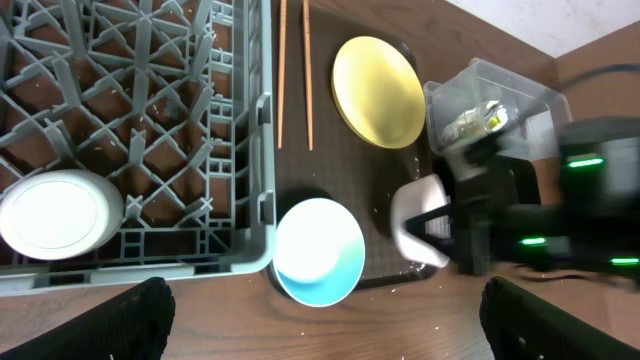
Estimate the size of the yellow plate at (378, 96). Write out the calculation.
Actual size ≈ 18.6 cm
Edges: (349, 40), (406, 145)
Size in the image = √((406 - 349)² + (145 - 40)²) = 119 px
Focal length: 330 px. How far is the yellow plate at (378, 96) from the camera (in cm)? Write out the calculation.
Distance = focal length · actual size / size in the image = 330 · 18.6 / 119 = 51.6 cm
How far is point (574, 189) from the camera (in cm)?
24.9
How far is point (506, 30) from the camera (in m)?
0.79
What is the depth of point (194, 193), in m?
0.35
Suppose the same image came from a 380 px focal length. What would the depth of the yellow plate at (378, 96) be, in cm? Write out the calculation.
Distance = focal length · actual size / size in the image = 380 · 18.6 / 119 = 59.4 cm
